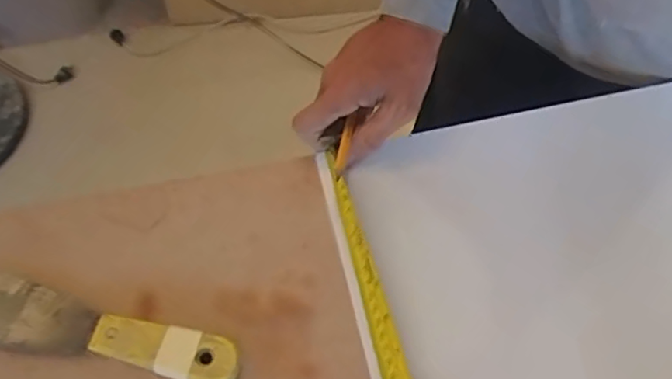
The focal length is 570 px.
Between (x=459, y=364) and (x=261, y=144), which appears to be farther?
(x=261, y=144)

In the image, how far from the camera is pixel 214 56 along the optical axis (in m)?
1.584

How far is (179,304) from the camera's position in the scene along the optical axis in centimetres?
41.4

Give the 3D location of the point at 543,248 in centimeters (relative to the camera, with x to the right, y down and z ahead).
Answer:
(17.3, 4.9, 47.5)

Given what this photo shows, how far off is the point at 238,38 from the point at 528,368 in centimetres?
137.5

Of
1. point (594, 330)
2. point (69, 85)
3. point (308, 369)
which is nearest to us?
point (308, 369)

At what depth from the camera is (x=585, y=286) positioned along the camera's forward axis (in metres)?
0.464

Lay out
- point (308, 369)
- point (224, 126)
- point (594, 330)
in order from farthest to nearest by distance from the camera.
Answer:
point (224, 126)
point (594, 330)
point (308, 369)

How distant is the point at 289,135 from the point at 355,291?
4.544ft

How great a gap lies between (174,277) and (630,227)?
378 mm

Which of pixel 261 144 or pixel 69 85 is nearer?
pixel 69 85

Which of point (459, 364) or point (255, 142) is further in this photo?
point (255, 142)

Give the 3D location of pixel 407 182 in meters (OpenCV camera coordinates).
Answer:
(0.060, -0.006, 0.479)

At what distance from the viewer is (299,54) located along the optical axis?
1.712 metres

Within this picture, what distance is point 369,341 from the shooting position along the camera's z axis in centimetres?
41.0

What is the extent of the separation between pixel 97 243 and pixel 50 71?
1.306 meters

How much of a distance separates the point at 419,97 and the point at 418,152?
50mm

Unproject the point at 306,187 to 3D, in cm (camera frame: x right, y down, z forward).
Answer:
(-2.4, -0.2, 47.1)

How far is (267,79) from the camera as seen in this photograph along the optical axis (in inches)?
67.15

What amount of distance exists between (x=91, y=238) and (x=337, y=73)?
23.1 cm

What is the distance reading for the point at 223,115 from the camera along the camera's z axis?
1.729m

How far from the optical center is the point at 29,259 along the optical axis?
0.415 m

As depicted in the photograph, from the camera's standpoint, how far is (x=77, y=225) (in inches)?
17.02
